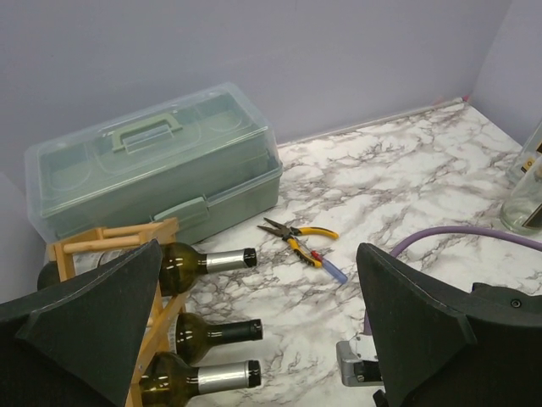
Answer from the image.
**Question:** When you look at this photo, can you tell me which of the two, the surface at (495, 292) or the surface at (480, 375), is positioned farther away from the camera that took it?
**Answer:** The surface at (495, 292).

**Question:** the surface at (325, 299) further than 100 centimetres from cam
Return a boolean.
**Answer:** False

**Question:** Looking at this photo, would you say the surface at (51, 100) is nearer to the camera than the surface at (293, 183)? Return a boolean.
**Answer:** True

